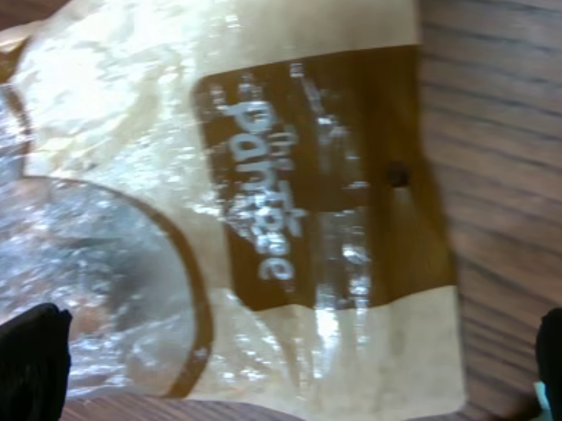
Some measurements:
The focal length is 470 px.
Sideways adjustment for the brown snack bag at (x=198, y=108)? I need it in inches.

left 1.3

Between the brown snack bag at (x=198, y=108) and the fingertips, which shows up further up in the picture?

the brown snack bag at (x=198, y=108)

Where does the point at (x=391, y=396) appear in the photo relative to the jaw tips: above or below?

below

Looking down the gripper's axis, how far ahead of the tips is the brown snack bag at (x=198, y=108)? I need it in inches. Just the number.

2.0

